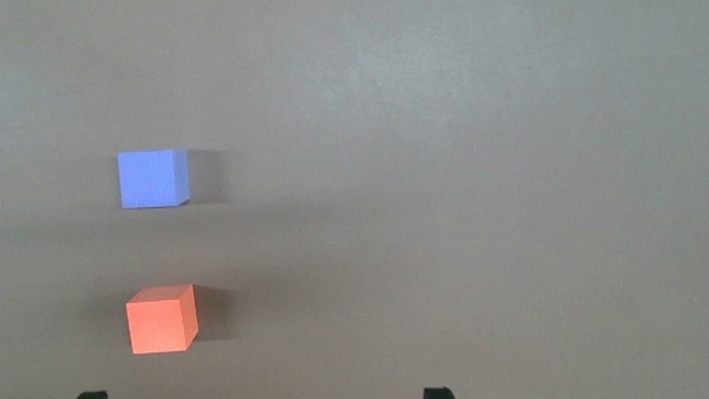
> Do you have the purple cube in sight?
yes
